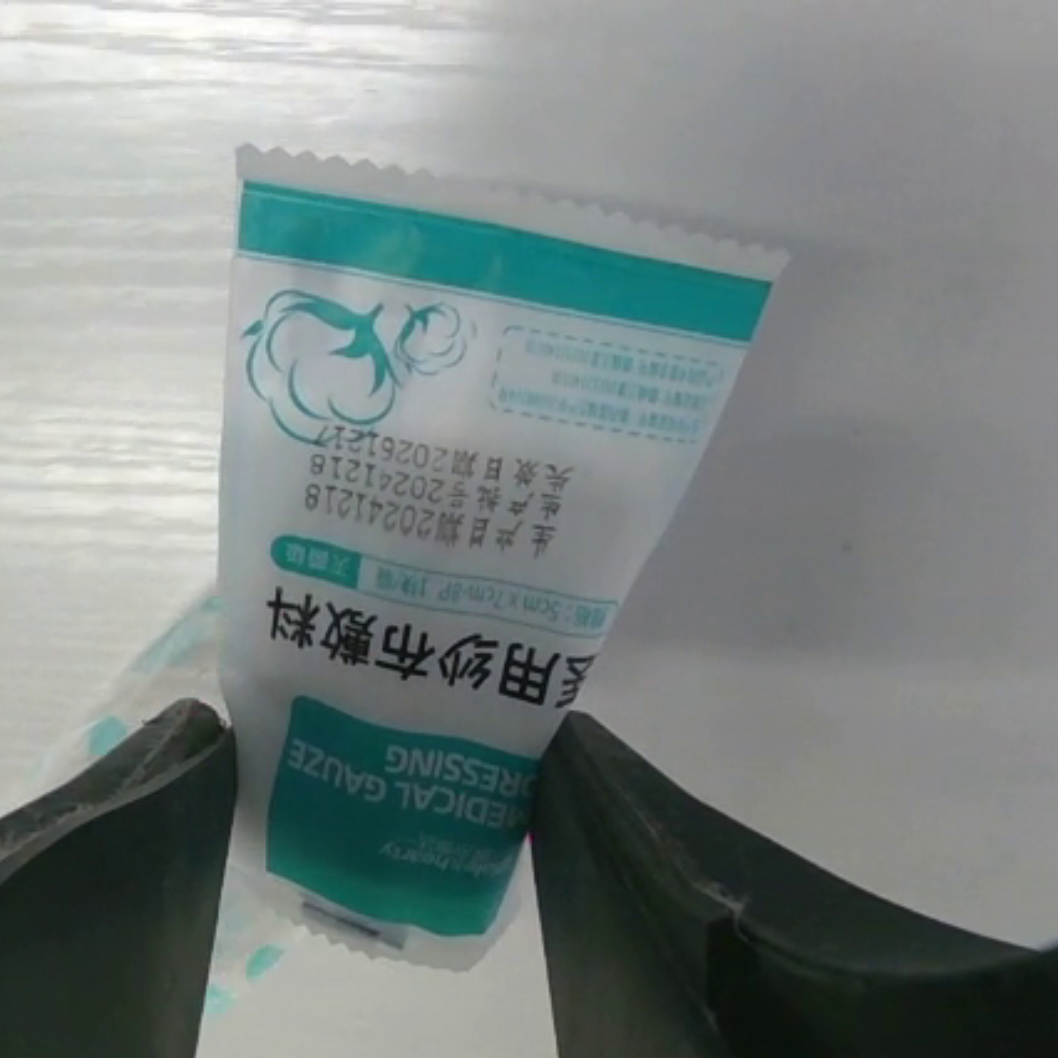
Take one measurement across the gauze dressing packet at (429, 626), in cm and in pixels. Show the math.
Physical span ≈ 9.5 cm
Opposite edges: (367, 949), (514, 191)
Span in the image = √((514 − 367)² + (949 − 191)²) = 772 px
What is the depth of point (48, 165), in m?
0.165
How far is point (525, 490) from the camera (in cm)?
12.0
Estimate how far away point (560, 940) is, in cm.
12.5
